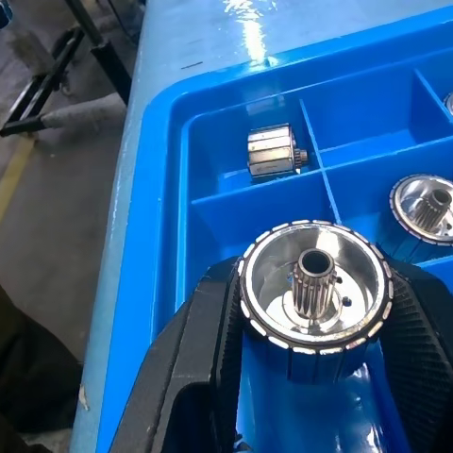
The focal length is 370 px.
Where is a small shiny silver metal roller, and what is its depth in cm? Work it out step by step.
Location: (312, 288)
Opposite edges: (316, 221), (316, 382)
Apparent size = 382 − 221 = 161 px
Actual size ≈ 3.8 cm
Depth = focal length × actual size ÷ apparent size = 370 × 3.8 ÷ 161 = 8.7 cm
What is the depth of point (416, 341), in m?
0.072
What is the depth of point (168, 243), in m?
0.120
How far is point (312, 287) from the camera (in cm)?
7.9
